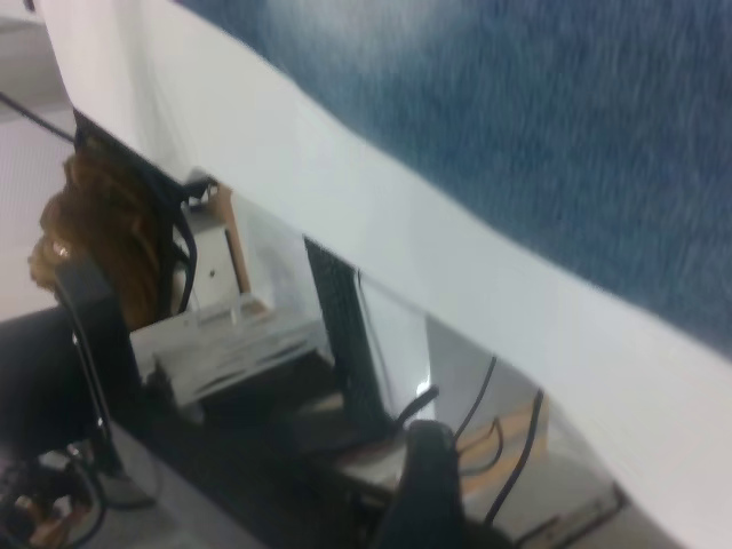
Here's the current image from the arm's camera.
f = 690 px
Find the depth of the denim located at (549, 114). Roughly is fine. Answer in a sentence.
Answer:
From the viewpoint of this photo, the denim located at (549, 114) is 174 mm away.
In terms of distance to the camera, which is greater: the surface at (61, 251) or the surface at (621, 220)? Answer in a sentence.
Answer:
Given the surface at (61, 251) and the surface at (621, 220), the farther one from the lens is the surface at (61, 251).
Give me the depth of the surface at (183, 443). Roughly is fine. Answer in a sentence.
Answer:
The distance between the lens and the surface at (183, 443) is 435 mm.
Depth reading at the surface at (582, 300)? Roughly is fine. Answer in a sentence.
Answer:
Relative to the camera, the surface at (582, 300) sits at a depth of 193 mm.
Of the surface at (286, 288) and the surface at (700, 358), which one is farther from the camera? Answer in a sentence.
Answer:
Of the surface at (700, 358) and the surface at (286, 288), the camera is farther from the surface at (286, 288).
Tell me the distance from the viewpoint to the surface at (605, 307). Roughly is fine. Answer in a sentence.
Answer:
From the viewpoint of this photo, the surface at (605, 307) is 186 mm away.
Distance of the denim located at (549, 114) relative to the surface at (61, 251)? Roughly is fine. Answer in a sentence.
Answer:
Between the surface at (61, 251) and the denim located at (549, 114), the distance is 1870 mm.
